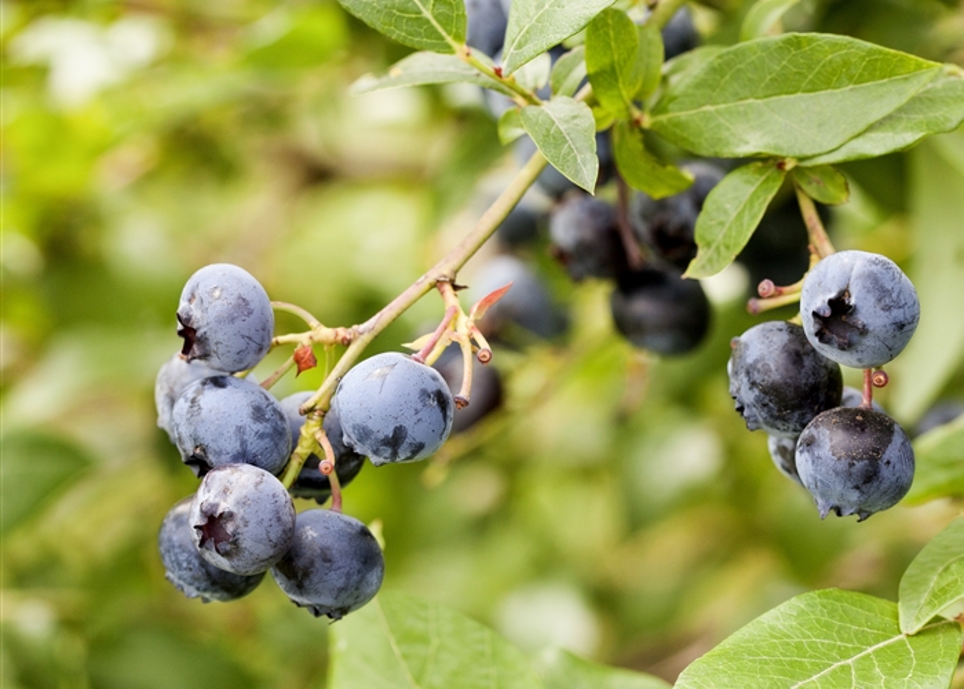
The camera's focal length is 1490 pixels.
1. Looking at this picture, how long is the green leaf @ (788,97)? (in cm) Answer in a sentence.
I'd guess 3.9 centimeters.
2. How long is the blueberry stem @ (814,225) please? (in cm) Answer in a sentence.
I make the blueberry stem @ (814,225) about 1.0 centimeters.
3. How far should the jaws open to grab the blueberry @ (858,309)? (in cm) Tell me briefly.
Approximately 1.5 centimeters.
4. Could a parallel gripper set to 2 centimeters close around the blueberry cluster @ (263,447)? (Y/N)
N
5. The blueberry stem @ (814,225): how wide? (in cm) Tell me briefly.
Around 0.2 centimeters, I'd say.
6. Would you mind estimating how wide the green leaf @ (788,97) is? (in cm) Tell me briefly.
Roughly 1.6 centimeters.
